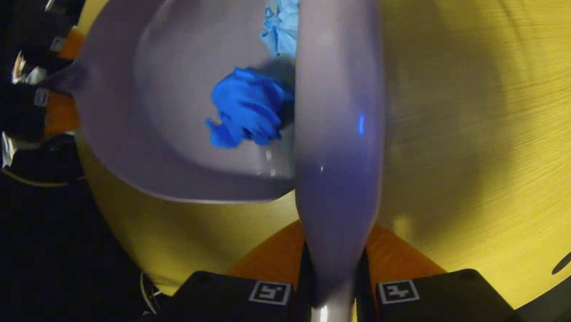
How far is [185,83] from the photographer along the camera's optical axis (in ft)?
0.533

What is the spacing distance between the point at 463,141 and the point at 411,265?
0.301 ft

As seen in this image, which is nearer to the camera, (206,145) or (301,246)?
(301,246)

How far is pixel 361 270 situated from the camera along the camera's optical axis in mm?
90

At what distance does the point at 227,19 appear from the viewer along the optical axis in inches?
5.48

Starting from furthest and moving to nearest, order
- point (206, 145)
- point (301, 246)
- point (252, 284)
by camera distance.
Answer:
point (206, 145)
point (301, 246)
point (252, 284)

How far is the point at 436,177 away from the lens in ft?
0.412

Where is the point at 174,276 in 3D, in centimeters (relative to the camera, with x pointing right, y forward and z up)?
(-15.3, 24.9, -17.7)

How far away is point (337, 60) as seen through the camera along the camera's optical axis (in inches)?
2.90

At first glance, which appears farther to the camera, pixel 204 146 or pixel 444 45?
pixel 204 146

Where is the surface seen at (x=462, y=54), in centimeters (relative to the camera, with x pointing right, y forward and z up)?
(10.4, 9.6, 7.0)

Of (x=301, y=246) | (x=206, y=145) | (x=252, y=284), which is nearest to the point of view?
(x=252, y=284)

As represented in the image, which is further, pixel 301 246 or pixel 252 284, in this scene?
pixel 301 246

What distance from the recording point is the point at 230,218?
0.597 ft

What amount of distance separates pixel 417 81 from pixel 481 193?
0.101 meters

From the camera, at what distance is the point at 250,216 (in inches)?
6.91

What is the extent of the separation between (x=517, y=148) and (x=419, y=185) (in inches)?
3.25

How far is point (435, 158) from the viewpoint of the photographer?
122mm

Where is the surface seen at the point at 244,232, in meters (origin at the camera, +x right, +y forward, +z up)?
(-0.035, 0.183, -0.067)

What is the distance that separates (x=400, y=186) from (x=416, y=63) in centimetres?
8.7

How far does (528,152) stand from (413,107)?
10.5 centimetres

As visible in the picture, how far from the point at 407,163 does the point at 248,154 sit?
10.1 cm

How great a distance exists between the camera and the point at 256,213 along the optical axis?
173 mm
